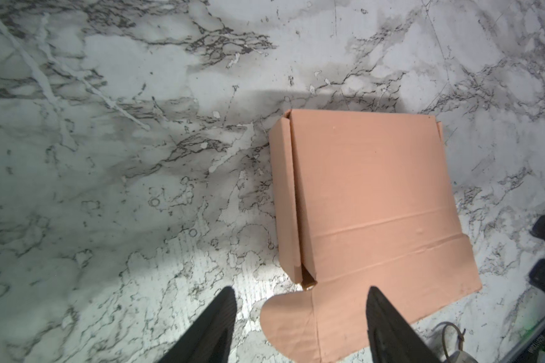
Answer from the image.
alignment offset from the tool axis to the cardboard at (369, 227) ... right by 4cm; up by 0cm
gripper approach distance the cardboard at (369, 227) ... 4cm
